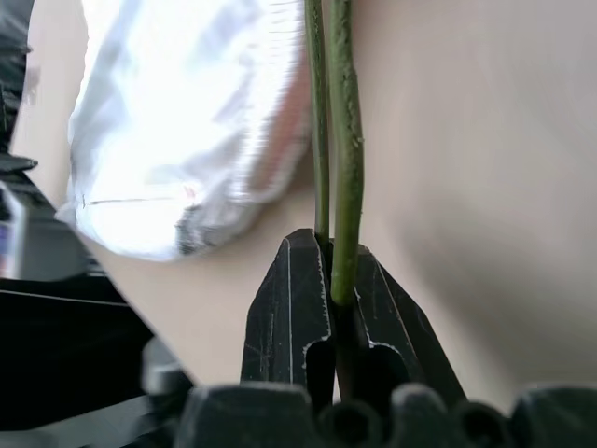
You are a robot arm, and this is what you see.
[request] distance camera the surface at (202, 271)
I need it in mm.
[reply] ~196 millimeters
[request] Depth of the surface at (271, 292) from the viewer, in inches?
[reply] ~2.7 inches
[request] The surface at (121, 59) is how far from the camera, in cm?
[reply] ~26.5 centimeters
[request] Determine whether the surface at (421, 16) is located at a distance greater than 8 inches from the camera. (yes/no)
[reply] no
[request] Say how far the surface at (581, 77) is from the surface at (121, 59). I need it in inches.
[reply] ~10.8 inches
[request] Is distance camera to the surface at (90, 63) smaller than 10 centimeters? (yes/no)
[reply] no
